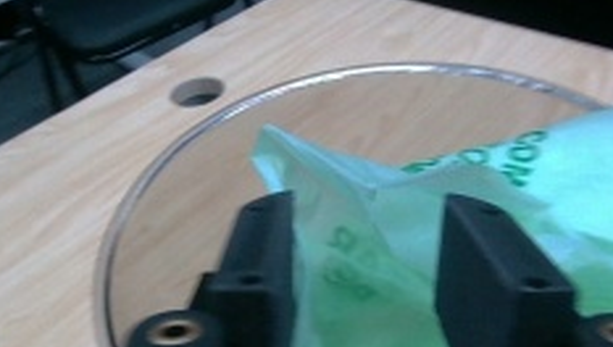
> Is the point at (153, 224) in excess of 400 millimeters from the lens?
no
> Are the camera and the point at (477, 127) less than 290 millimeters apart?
yes
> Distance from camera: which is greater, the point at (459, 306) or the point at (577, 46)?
The point at (577, 46).
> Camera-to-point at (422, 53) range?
539 millimeters from the camera.
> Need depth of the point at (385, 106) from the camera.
Depth: 219 millimeters.
